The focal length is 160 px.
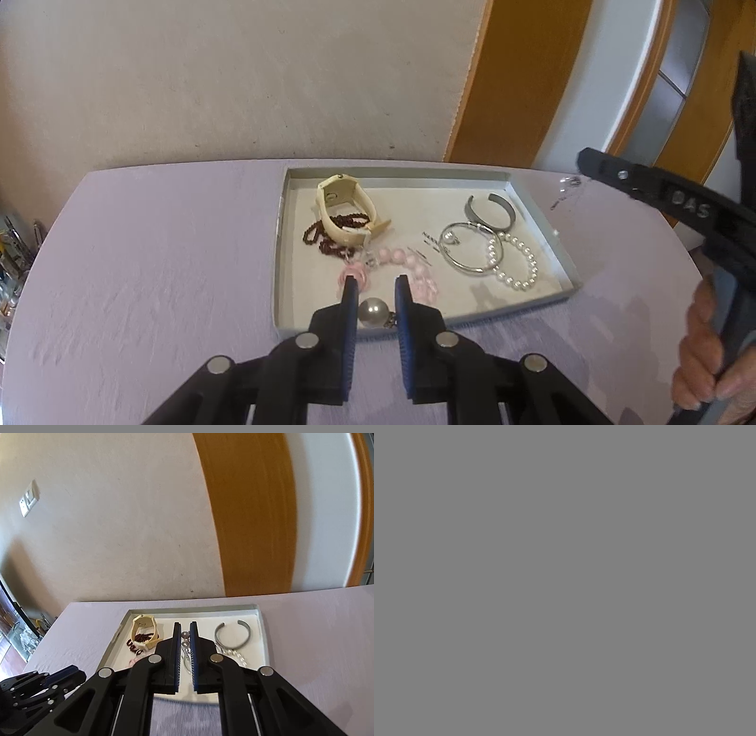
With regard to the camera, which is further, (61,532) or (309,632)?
(61,532)

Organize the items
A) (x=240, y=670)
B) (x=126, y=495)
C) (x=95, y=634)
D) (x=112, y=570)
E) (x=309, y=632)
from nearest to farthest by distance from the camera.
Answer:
(x=240, y=670), (x=309, y=632), (x=126, y=495), (x=95, y=634), (x=112, y=570)

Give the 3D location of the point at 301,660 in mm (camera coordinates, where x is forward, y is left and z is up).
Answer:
(197, -192, -126)

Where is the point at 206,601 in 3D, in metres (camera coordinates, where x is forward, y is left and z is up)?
(0.385, -0.047, -0.040)

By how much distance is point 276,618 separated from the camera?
0.929 feet

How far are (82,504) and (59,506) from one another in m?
0.110

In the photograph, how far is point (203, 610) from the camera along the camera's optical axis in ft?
1.088

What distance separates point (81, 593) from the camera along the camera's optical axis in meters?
0.520

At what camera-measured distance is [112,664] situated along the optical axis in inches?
10.94

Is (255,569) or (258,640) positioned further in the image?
(255,569)

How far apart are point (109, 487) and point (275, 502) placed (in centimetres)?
33.5

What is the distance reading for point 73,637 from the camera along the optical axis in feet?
1.226

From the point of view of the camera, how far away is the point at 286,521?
0.242 m

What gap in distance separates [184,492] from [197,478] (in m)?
0.038

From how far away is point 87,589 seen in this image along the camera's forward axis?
1.630 ft

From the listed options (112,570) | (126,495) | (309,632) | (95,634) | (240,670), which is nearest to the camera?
(240,670)

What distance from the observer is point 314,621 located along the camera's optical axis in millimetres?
245

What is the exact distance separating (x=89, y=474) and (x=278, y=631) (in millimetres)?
527

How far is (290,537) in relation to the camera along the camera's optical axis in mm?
258

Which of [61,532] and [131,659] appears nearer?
[131,659]

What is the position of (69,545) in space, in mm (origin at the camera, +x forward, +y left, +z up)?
(393, 364, 125)

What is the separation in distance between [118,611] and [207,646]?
0.395 metres

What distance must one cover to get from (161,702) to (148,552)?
0.311 meters
